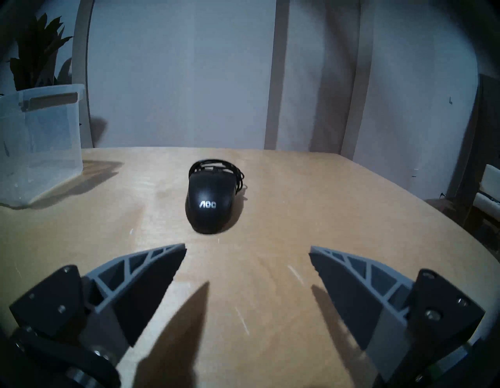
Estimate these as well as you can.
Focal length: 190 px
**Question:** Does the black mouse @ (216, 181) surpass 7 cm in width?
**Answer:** No

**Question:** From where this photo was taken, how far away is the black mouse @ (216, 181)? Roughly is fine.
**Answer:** About 0.22 m

